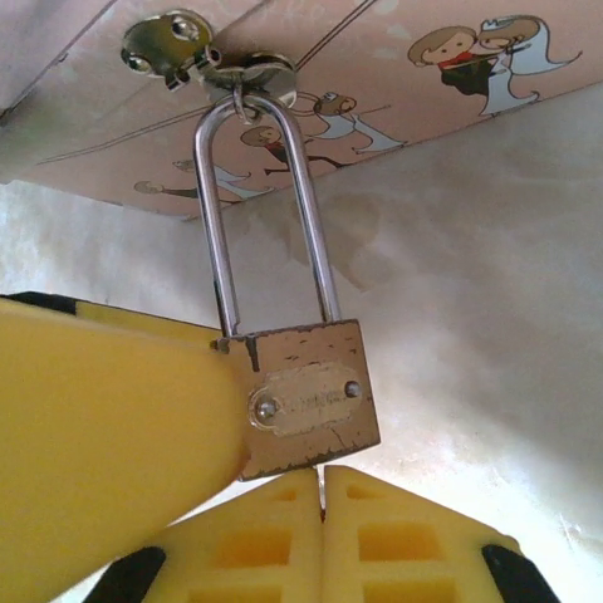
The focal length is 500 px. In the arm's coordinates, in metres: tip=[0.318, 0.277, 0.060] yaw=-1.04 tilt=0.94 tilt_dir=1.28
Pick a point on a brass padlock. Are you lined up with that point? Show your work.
Brass padlock: at (304, 373)
Going straight down, the gripper lands at: (444, 466)
Gap right in the image ≈ 0.003 m
Gap up in the image ≈ 0.023 m
Image right, in the arm's axes = (cos(yaw), sin(yaw)) = (cos(-1.04), sin(-1.04)) = (0.506, -0.862)
Image up, in the arm's axes = (-sin(yaw), cos(yaw)) = (0.862, 0.506)
Move = gap right × image right + gap up × image up = 0.003 × (0.506, -0.862) + 0.023 × (0.862, 0.506) = (0.021, 0.009) m
Target = tip + move = (0.318, 0.277) + (0.021, 0.009) = (0.339, 0.286) m
Length of the move = √(0.021² + 0.009²) = 0.023 m
Lined up (within 0.02 m)? 0.023 ≥ 0.02, so no
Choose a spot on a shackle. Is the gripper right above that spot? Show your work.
Shackle: at (231, 106)
Going straight down, the gripper lands at: (444, 466)
Gap right in the image ≈ -0.013 m
Gap up in the image ≈ 0.079 m
Image right, in the arm's axes = (cos(yaw), sin(yaw)) = (cos(-1.04), sin(-1.04)) = (0.506, -0.862)
Image up, in the arm's axes = (-sin(yaw), cos(yaw)) = (0.862, 0.506)
Move = gap right × image right + gap up × image up = -0.013 × (0.506, -0.862) + 0.079 × (0.862, 0.506) = (0.062, 0.051) m
Target = tip + move = (0.318, 0.277) + (0.062, 0.051) = (0.380, 0.328) m
Length of the move = √(0.062² + 0.051²) = 0.080 m
Lined up (within 0.02 m)? 0.080 ≥ 0.02, so no
